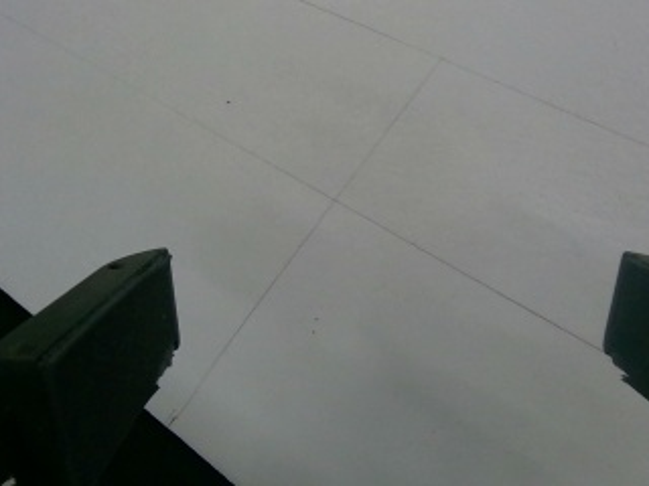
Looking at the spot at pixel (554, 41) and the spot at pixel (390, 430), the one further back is the spot at pixel (554, 41).
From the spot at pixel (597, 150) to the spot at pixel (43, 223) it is 249 mm.
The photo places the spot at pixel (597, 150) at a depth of 185 mm.
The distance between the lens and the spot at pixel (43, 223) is 206 mm.
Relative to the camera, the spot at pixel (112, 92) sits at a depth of 232 mm.
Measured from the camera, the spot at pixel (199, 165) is 208 mm away.
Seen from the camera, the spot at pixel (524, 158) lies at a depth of 188 mm.
